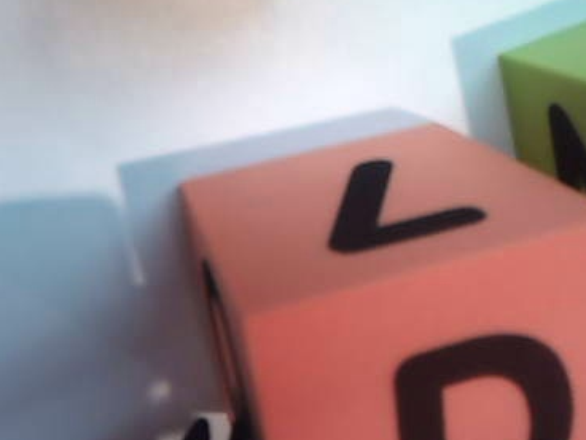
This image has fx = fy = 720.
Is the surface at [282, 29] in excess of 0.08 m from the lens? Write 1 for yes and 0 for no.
1

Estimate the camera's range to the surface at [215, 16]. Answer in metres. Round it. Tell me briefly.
0.12 m, roughly.

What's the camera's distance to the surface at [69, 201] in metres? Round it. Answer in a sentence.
The depth is 0.13 m.

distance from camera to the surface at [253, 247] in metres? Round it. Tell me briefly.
0.10 m or so.

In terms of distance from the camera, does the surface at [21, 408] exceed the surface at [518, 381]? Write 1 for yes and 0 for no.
1

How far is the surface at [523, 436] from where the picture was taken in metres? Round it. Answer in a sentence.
It's 0.09 m away.

